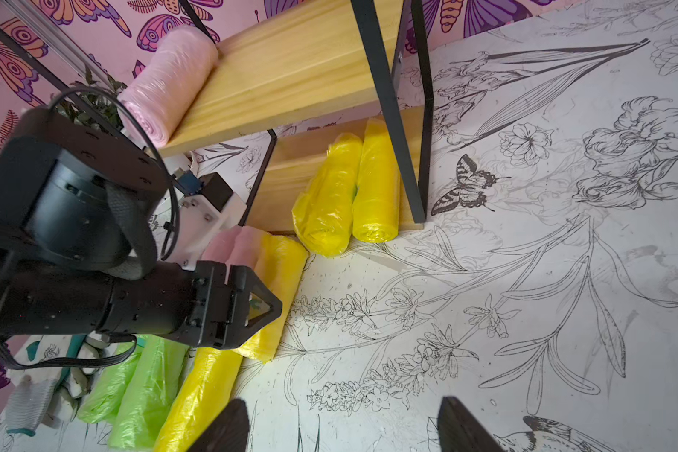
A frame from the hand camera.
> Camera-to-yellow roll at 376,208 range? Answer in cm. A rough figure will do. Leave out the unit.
31
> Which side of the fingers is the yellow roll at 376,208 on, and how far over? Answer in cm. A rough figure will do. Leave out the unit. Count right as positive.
4
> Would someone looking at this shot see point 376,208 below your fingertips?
no
